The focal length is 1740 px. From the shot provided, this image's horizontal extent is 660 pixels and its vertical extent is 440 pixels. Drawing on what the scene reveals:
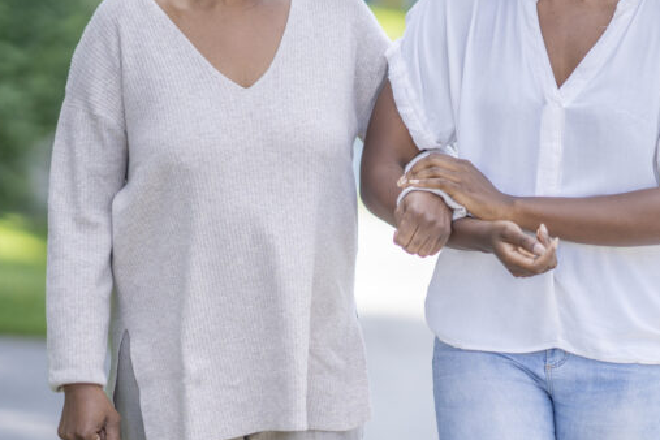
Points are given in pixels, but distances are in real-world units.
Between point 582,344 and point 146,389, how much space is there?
0.77 meters

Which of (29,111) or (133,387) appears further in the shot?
(29,111)

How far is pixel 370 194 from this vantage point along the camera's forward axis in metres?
3.11

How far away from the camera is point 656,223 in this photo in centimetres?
290

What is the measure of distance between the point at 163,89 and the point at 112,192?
0.22 m

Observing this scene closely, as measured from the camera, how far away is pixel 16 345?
34.4ft

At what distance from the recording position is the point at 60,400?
8411 millimetres

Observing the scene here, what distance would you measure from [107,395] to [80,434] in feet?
0.51

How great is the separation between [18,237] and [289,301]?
15.8m

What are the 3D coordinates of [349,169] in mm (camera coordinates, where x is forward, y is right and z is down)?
(3166, 36, -91)

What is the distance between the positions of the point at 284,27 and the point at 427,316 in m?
0.58

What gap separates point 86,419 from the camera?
3.09 m

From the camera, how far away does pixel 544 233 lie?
284 cm

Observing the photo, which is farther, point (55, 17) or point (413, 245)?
point (55, 17)

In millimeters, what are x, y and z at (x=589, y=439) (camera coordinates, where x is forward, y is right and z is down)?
(2998, 448, 379)

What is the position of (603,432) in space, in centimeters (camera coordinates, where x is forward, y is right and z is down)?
(299, 47, 37)

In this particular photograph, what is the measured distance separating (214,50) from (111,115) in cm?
22

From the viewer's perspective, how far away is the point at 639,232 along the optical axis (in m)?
2.90

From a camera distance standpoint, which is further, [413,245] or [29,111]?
[29,111]

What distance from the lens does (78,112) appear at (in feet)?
10.2

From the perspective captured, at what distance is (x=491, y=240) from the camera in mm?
2888
